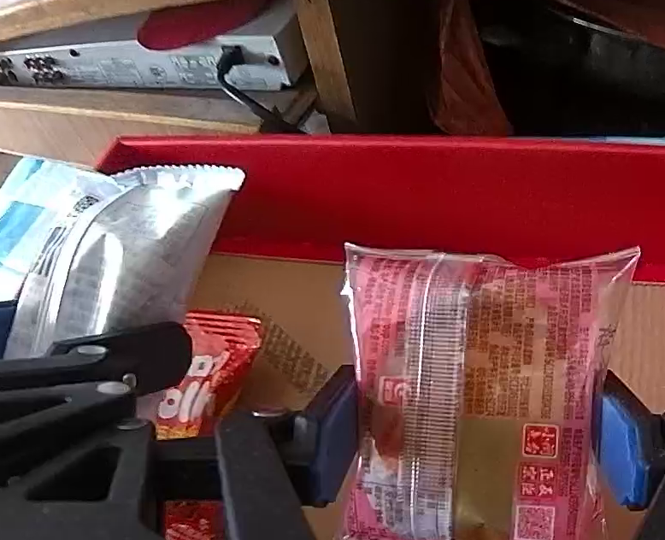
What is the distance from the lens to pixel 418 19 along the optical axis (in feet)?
1.08

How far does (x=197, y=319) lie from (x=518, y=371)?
176 mm

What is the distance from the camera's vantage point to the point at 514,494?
120 millimetres

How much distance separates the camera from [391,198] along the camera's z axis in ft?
0.84

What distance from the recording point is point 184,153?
0.912 ft

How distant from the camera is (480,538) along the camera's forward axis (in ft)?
0.40

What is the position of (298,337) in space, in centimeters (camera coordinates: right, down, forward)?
(-1.5, 2.9, 27.6)

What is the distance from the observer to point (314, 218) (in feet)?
0.92

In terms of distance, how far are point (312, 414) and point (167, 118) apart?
249 mm

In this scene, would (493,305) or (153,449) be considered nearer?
(153,449)

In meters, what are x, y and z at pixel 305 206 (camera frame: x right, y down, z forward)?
(-0.012, -0.027, 0.276)

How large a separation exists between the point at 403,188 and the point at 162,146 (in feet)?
0.37

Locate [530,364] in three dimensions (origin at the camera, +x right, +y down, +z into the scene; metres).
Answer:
(0.039, 0.019, 0.122)

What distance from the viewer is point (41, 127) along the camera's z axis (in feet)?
1.31

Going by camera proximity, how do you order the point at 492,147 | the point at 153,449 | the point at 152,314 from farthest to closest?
1. the point at 492,147
2. the point at 152,314
3. the point at 153,449

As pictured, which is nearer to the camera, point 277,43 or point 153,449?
point 153,449

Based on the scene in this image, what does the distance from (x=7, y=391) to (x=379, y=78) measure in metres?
0.28

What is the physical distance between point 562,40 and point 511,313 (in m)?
0.25

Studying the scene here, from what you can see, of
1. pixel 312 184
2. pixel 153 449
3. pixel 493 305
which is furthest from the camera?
pixel 312 184

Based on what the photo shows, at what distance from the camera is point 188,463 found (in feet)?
0.29

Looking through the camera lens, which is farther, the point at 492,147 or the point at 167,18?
the point at 167,18

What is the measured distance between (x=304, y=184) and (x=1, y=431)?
0.631ft

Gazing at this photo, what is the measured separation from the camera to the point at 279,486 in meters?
0.08
